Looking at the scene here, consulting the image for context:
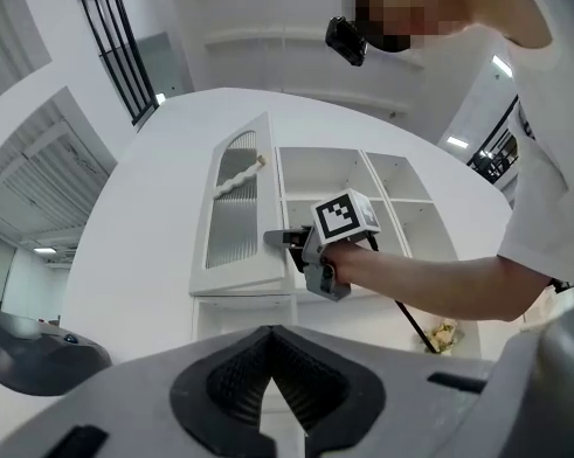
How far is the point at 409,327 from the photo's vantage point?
66.9 cm

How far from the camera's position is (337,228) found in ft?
0.796

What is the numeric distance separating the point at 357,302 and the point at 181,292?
0.768m

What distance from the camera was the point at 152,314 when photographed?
0.587 metres

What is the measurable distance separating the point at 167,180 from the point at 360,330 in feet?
4.429

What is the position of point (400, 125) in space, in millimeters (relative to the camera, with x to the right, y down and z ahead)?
(3185, -2882, 4202)

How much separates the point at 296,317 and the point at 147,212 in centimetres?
98.8

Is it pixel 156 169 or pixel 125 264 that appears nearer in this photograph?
pixel 125 264

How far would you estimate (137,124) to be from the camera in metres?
1.451

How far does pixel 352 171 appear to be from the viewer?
909mm

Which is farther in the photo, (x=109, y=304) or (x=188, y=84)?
(x=188, y=84)

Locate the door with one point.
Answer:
(236,230)

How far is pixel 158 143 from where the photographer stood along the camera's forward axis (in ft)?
3.971

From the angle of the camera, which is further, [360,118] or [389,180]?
[360,118]

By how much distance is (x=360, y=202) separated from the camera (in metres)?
0.250

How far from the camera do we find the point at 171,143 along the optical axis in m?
1.199

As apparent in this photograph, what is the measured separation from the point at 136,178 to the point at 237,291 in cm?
121.8

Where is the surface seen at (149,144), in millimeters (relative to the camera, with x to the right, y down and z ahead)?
(-1186, -775, 1210)
